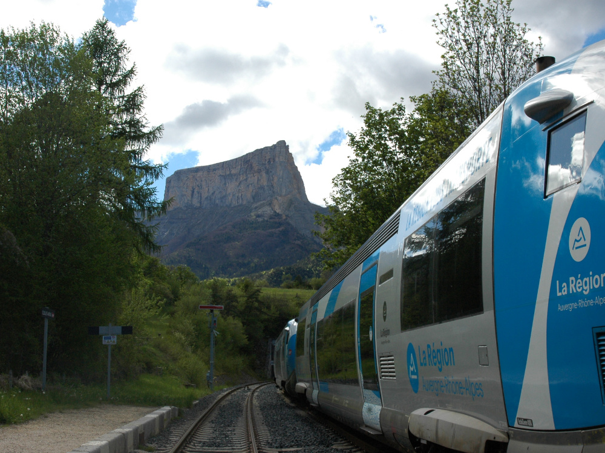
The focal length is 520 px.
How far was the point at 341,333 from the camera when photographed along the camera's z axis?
10646 millimetres

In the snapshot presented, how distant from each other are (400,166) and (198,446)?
2053 centimetres

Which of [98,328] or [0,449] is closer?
[0,449]

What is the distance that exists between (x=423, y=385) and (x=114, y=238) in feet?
54.0

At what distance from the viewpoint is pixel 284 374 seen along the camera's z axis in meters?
23.8

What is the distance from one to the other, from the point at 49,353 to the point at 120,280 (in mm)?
3445

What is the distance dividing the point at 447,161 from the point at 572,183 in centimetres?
270

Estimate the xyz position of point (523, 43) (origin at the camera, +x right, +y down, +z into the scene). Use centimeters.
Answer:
(664, -553, 1560)

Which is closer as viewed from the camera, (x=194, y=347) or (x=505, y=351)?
(x=505, y=351)

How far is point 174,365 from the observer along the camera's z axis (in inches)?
1413

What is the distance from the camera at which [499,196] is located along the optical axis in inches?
149

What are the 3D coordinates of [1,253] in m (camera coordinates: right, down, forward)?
(-9.00, 0.82, 15.52)

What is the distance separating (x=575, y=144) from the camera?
3115 mm

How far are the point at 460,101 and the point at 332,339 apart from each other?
9.33 metres

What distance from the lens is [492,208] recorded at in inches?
152

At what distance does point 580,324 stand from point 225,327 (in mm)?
62070

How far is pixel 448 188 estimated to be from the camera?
522 cm

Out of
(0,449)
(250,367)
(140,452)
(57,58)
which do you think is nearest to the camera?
(0,449)

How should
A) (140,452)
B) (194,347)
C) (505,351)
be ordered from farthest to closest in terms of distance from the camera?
(194,347)
(140,452)
(505,351)

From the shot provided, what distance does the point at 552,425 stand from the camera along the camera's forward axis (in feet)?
10.1

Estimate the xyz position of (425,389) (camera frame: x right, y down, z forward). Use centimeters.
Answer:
(126, 167, 531)

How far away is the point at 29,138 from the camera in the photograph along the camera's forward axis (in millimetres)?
17506

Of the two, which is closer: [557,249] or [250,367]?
[557,249]
